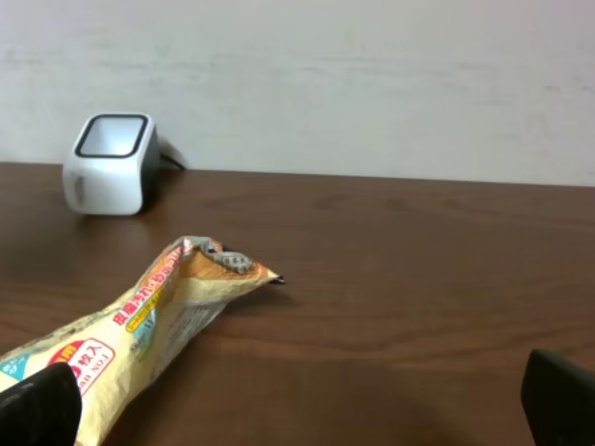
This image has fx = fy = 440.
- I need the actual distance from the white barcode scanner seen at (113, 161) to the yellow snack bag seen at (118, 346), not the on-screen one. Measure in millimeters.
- Roughly 297mm.
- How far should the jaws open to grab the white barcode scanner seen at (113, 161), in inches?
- 4.0in wide.
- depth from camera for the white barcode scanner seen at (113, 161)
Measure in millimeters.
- I'd say 474mm.
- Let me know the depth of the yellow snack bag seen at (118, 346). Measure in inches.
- Maybe 9.2in.
